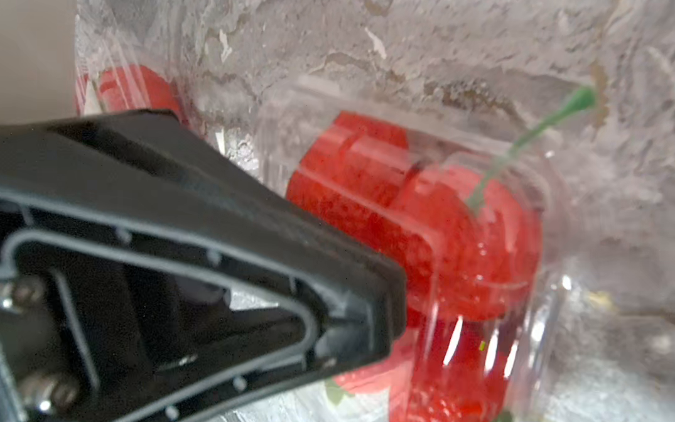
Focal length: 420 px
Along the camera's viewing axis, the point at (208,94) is 244 mm out.
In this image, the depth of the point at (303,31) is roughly 172 mm.
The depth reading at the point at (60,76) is 118 mm.
